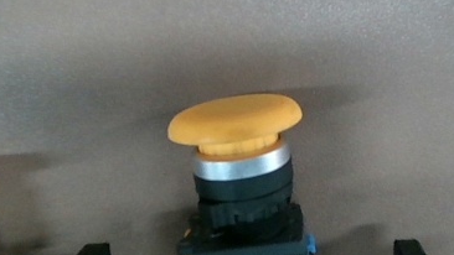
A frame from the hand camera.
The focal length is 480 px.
### Tell me the actual length of the yellow button located at (241, 124). Give it in centimeters.
3.8

### Could you estimate how far the yellow button located at (241, 124) is from the camera, in centimeters?
13.4

